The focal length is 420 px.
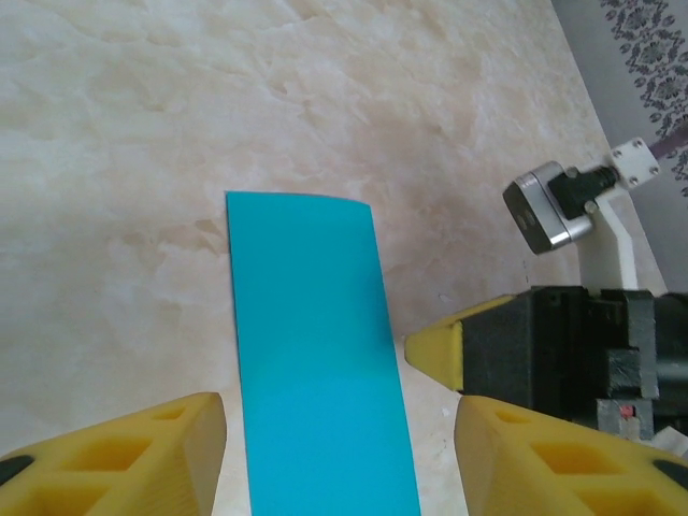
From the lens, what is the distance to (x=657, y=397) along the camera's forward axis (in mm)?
160

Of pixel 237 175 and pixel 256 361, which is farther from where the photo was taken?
pixel 237 175

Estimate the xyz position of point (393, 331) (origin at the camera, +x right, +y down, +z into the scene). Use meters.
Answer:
(0.037, 0.045, 0.272)

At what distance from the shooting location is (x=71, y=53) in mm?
208

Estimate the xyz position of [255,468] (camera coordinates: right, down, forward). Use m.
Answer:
(-0.039, 0.098, 0.199)

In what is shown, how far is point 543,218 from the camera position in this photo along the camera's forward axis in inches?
8.05

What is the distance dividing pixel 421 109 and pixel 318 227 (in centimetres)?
17.1

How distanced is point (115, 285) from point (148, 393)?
0.051 meters

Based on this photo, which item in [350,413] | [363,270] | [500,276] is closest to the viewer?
[350,413]

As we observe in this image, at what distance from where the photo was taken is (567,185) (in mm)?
197

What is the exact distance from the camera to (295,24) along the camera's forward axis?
1.001 ft

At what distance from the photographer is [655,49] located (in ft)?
2.011

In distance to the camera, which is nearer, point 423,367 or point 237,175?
point 423,367

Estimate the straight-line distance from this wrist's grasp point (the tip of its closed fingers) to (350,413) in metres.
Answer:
0.152

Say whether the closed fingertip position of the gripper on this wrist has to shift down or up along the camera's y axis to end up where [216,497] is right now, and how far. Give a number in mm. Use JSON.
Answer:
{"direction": "down", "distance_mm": 70}

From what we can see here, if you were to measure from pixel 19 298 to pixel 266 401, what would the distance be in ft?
0.379

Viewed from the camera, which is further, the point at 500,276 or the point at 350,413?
the point at 500,276

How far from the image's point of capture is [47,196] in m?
0.184

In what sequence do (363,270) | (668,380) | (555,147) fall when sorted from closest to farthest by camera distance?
(668,380), (363,270), (555,147)

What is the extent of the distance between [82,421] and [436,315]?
0.218 m

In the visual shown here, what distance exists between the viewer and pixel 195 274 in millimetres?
211

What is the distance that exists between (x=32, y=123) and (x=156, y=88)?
0.210ft

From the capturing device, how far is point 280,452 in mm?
208

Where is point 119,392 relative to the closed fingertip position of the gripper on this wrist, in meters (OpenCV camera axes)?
(-0.093, 0.021, 0.084)

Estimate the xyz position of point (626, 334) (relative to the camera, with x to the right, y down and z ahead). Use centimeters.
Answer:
(11.3, 2.9, 16.3)

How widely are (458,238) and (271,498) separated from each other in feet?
0.754

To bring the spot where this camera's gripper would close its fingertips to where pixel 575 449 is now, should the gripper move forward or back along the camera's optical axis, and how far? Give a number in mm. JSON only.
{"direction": "back", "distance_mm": 22}
